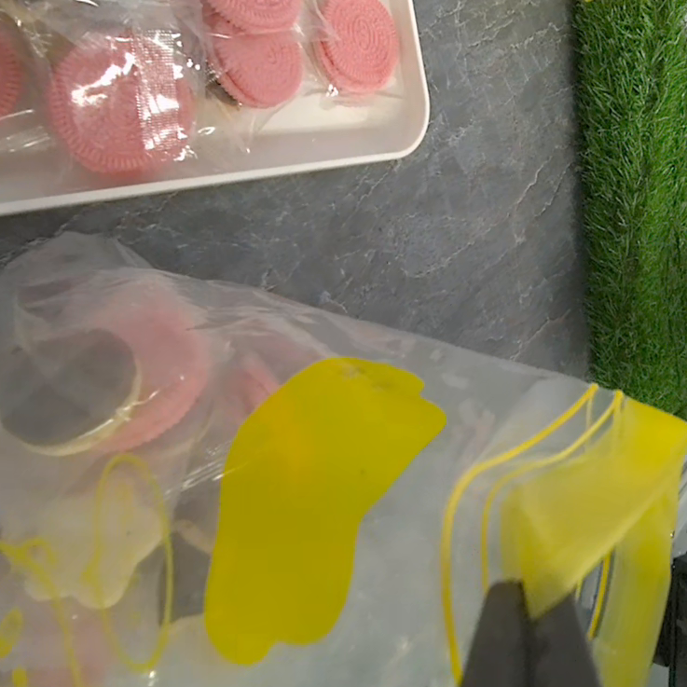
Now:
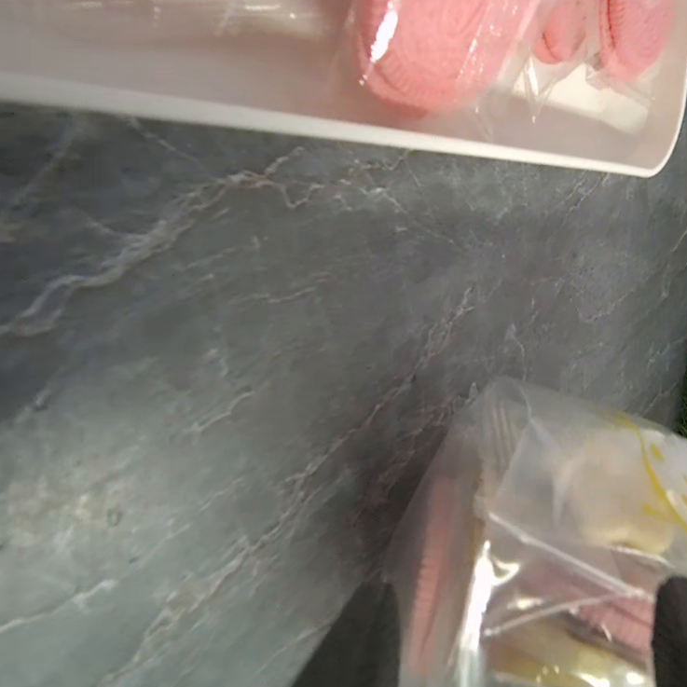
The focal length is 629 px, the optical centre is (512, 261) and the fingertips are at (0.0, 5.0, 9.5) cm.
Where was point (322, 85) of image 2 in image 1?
[58, 175]
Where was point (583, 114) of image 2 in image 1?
[311, 130]
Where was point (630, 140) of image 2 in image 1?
[389, 133]
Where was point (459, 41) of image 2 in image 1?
[134, 126]
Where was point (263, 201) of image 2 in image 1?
[57, 252]
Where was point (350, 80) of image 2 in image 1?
[78, 167]
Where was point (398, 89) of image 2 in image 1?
[105, 165]
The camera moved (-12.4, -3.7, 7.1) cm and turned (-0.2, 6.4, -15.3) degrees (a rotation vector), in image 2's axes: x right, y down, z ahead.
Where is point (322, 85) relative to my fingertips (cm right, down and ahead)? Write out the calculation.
Same point in image 1: (58, 175)
Lens distortion: small
Without the rotation = (58, 175) rotated by (0.2, -6.4, 15.3) degrees = (-14, 27)
Shift in x = -14 - 322 = -336 px
Pixels from centre = -14 - 512 = -526 px
Depth = (focal length * move right - pixels from centre * move ahead) / shift = (629 * (-12.4) - (-526) * 7.1) / (-336) = (-7799.6 - (-3734.6)) / (-336) = -4065 / (-336) = 12.1 cm
Right of the camera ~ -3.7 cm
Down from the camera ~ -3.2 cm
From the fingertips = (right, down, depth) - fingertips = (-3.7, -3.2, 12.1) - (0.0, 5.0, 9.5) = (-3.7, -8.2, 2.6) cm
Between the fingers? no
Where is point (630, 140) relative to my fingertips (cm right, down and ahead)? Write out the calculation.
Same point in image 1: (389, 133)
Lens distortion: small
Without the rotation = (389, 133) rotated by (0.2, -6.4, 15.3) degrees = (355, 89)
Shift in x = 355 - 630 = -275 px
Pixels from centre = 355 - 512 = -157 px
Depth = (focal length * move right - pixels from centre * move ahead) / shift = (629 * (-12.4) - (-157) * 7.1) / (-275) = (-7799.6 - (-1114.7)) / (-275) = -6684.9 / (-275) = 24.3 cm
Right of the camera ~ 4.5 cm
Down from the camera ~ -4.4 cm
From the fingertips = (right, down, depth) - fingertips = (4.5, -4.4, 24.3) - (0.0, 5.0, 9.5) = (4.5, -9.4, 14.8) cm
Between the fingers? no
